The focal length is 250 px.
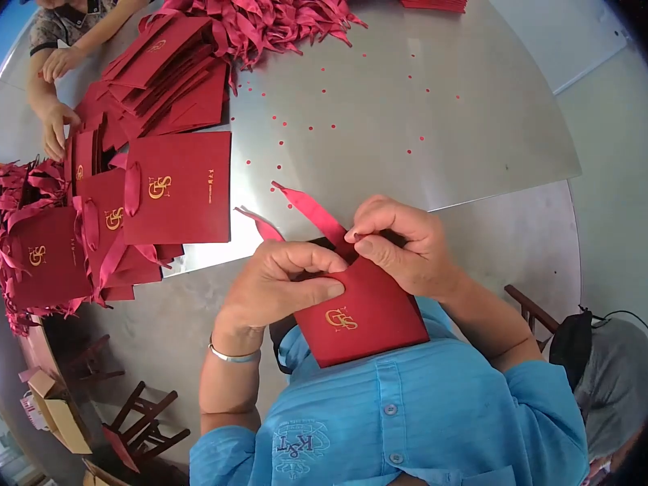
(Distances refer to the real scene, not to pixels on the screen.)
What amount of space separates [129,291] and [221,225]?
189 millimetres

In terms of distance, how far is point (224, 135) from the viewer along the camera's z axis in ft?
0.905

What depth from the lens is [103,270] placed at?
221 mm

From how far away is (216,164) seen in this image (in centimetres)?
27.0

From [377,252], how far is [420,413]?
15.2cm

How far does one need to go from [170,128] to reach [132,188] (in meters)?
0.088

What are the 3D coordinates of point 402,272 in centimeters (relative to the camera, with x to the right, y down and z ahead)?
(6.6, 2.5, 20.3)

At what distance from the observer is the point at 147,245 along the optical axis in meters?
0.252

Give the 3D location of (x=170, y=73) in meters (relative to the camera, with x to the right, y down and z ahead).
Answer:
(-0.193, -0.222, 0.221)

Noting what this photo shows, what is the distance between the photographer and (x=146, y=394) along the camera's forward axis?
114.5 centimetres

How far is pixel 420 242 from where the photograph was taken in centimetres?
19.8

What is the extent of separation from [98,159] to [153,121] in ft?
0.485

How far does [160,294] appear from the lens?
1098 mm

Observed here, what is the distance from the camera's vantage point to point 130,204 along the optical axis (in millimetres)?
227

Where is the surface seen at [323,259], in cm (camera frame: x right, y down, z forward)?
(0.0, 1.3, 20.5)

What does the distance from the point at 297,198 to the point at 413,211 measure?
0.131 m

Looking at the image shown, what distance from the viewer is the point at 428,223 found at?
0.193 meters
